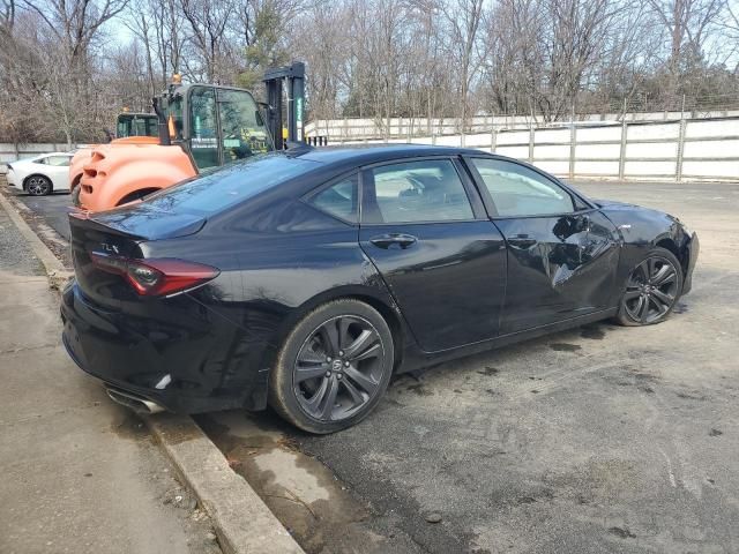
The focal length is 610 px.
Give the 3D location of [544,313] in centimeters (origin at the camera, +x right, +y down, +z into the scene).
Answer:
(121, 25, 421)

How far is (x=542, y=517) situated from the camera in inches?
102

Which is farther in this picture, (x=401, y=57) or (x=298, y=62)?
(x=401, y=57)

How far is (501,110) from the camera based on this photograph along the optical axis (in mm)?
45781

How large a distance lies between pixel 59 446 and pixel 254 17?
4602 centimetres

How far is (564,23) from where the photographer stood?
39.8 metres

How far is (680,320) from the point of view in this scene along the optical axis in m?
5.38

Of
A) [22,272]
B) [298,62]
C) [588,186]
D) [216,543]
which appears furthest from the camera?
[588,186]

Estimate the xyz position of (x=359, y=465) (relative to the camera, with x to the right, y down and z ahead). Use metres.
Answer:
(-0.05, 0.93, 3.02)

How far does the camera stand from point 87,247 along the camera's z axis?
320 centimetres

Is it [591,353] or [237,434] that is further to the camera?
[591,353]

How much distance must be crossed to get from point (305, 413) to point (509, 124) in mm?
43628

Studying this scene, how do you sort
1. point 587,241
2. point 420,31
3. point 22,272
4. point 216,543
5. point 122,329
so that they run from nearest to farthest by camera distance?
1. point 216,543
2. point 122,329
3. point 587,241
4. point 22,272
5. point 420,31

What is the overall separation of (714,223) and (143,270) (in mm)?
11148

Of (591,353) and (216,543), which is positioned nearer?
(216,543)

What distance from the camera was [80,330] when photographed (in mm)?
3135

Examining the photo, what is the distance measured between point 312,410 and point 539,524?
1261mm

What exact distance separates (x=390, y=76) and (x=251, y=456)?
47.3m

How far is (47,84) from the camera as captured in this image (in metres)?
33.5

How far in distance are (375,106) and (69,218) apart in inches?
1829

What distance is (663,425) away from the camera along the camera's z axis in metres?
3.40

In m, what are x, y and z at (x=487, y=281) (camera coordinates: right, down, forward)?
(0.74, 0.03, 3.81)

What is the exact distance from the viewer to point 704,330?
507cm
